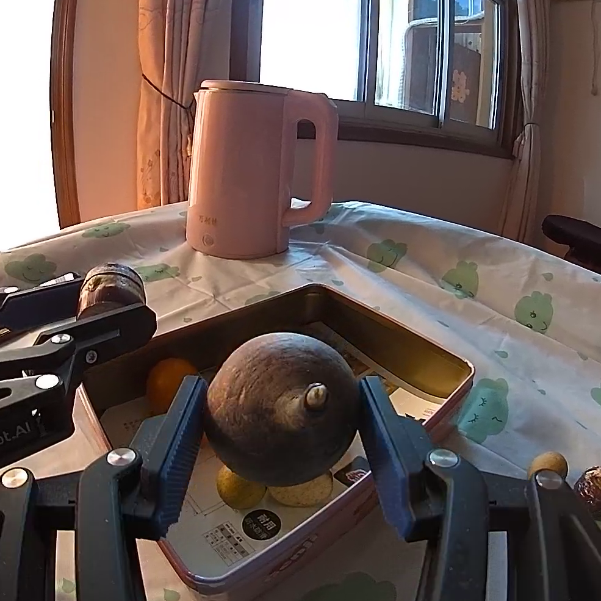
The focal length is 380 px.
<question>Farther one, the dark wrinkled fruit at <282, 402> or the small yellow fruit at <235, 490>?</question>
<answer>the small yellow fruit</answer>
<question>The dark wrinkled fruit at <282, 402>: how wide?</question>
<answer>4.3 cm</answer>
